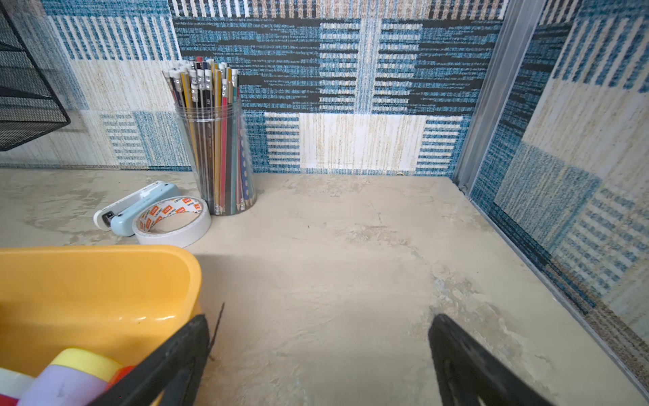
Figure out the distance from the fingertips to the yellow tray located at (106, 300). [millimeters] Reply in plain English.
The yellow tray located at (106, 300) lies roughly 237 mm from the fingertips.
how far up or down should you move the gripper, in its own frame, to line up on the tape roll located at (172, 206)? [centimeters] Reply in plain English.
The up/down offset of the tape roll located at (172, 206) from the tool axis, in the gripper's frame, is 7 cm down.
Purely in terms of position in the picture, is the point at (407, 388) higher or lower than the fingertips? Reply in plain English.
In the picture, the point at (407, 388) appears lower than the fingertips.
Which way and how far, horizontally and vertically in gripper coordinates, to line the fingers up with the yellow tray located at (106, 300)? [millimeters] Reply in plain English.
The sideways and vertical offset from the gripper's axis to the yellow tray located at (106, 300) is 203 mm left and 86 mm down.
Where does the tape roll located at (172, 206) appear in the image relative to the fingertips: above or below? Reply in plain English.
In the image, the tape roll located at (172, 206) is above the fingertips.
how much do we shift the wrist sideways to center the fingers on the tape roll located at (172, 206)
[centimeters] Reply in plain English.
With respect to the gripper tips, the lateral displacement of the tape roll located at (172, 206) is 23 cm left.
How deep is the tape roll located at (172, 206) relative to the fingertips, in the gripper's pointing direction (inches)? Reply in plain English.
Only counting the approach direction, the tape roll located at (172, 206) is forward of the fingertip plane by 10 in.
